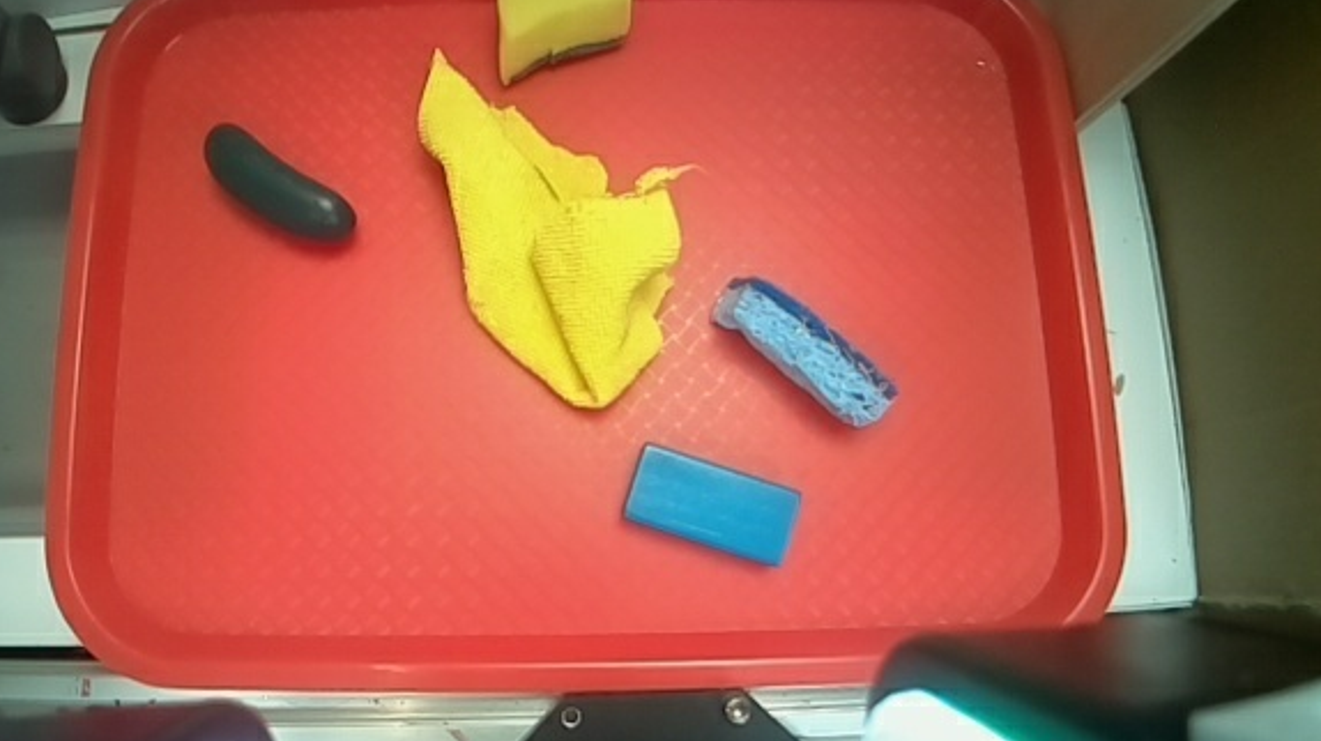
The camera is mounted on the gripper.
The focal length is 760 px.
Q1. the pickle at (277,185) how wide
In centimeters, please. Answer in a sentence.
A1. Edge to edge, the pickle at (277,185) spans 2.2 cm.

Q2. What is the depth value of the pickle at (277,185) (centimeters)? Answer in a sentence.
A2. Along the camera's viewing axis, the pickle at (277,185) is 28.0 cm out.

